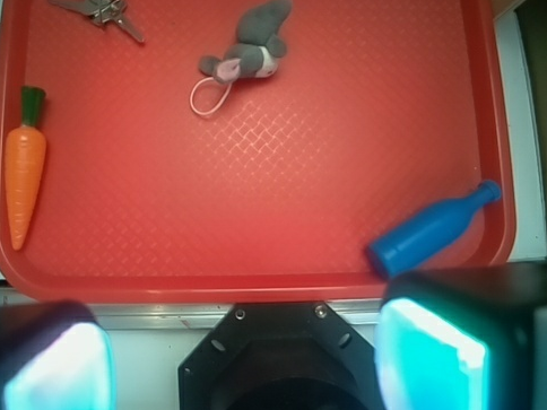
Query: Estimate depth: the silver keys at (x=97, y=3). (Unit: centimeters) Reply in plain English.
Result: Approximately 29.8 cm.
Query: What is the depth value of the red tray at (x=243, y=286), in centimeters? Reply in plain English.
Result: I'd say 28.7 cm.
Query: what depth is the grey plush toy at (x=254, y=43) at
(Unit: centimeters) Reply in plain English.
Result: I'd say 29.2 cm.
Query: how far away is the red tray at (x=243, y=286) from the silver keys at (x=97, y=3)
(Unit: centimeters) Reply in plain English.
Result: That's roughly 26.7 cm.
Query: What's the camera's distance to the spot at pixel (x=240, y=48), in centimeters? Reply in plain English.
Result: The spot at pixel (x=240, y=48) sits about 28.7 cm away.
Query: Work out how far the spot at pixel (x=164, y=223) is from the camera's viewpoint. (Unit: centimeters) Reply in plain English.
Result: About 29.6 cm.
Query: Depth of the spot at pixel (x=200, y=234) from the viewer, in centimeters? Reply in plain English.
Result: 29.8 cm from the camera.
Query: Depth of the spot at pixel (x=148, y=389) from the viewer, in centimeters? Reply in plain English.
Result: Looks like 29.8 cm.
